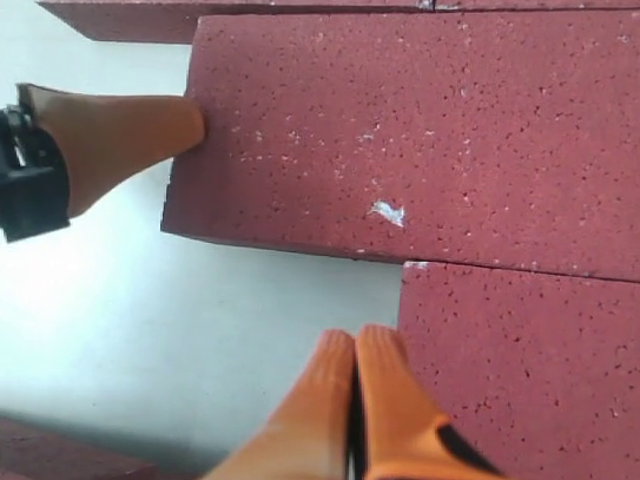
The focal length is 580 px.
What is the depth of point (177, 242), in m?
0.34
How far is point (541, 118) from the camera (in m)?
0.26
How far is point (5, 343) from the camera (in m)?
0.36
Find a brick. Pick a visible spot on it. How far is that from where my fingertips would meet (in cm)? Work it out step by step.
Where the fingertips would meet: at (357, 372), depth ≈ 12.0 cm
Brick: at (520, 135), depth ≈ 25.8 cm
Forward = object depth - fingertip depth = 25.8 - 12.0 = 13.8 cm
Right of the fingertips ≈ 7.2 cm
Down from the fingertips ≈ -6.9 cm
Straight-line distance = √(forward² + right² + down²) = √(13.8² + 7.2² + (-6.9)²) = 17.0 cm
